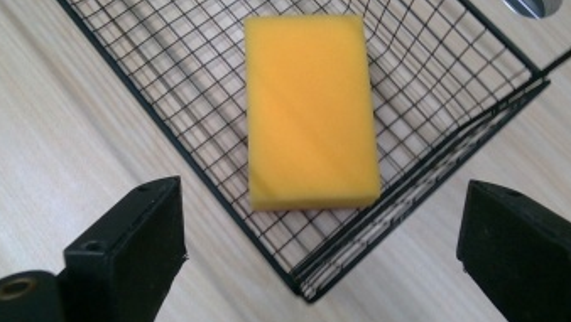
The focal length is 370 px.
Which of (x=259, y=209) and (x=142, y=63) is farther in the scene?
(x=142, y=63)

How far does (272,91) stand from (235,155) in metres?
0.048

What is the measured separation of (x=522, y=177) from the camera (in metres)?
0.235

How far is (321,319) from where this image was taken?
0.205m

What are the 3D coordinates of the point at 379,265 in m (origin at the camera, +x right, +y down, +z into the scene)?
(0.055, 0.062, 0.215)

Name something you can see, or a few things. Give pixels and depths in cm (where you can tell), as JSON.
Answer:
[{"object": "yellow sponge", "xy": [311, 110], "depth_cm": 20.0}, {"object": "wire basket", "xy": [470, 128]}]

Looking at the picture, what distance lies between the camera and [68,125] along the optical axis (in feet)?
0.736

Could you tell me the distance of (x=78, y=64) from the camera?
23.5cm

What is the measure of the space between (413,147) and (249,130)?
4.28 inches

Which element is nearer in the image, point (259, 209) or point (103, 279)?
point (103, 279)

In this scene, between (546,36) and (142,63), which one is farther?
(546,36)

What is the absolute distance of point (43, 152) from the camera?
22.0 centimetres

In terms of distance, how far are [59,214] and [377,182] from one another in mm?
181

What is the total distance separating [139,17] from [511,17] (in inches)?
10.40

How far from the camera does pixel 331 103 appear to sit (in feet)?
0.662

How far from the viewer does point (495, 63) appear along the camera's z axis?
0.255 metres

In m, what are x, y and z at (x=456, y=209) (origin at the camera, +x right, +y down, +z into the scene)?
(0.106, 0.030, 0.227)

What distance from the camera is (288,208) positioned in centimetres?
19.6
